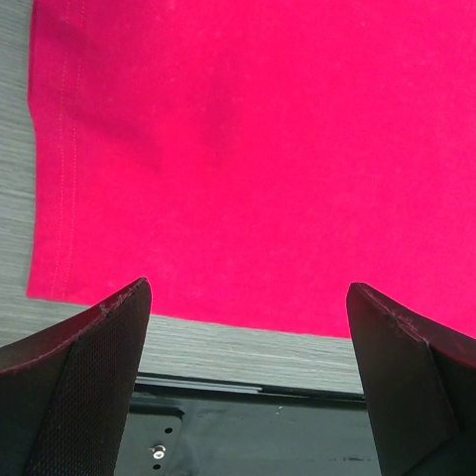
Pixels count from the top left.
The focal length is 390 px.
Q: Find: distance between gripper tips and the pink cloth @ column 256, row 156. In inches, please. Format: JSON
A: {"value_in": 5.0}
